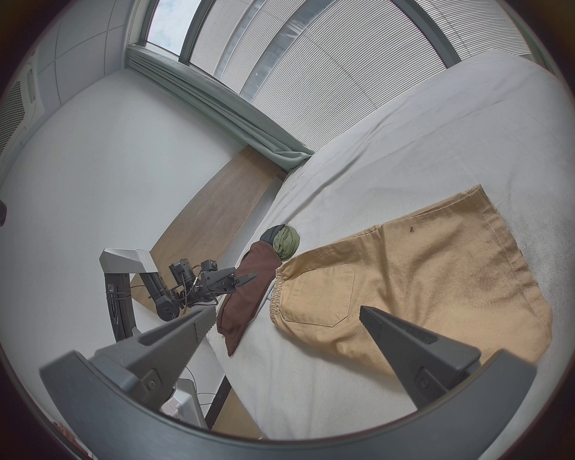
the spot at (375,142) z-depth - 508 mm
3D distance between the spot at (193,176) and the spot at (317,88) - 1091 mm
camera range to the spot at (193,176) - 997 mm
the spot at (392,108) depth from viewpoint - 568 mm
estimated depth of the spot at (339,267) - 296 mm
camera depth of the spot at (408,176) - 294 mm
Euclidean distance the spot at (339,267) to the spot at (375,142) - 528 mm
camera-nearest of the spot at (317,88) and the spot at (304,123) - The spot at (317,88)
